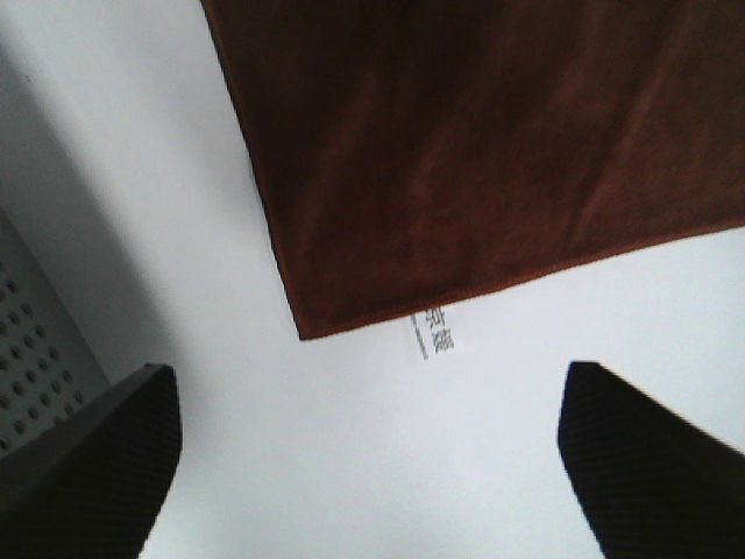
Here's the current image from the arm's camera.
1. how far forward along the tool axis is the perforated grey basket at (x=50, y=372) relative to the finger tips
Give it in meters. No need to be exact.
0.10
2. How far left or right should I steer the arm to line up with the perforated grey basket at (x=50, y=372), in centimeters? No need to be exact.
left: 13
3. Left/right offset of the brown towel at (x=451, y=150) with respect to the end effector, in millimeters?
right: 40
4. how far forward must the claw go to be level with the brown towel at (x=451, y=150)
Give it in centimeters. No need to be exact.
16
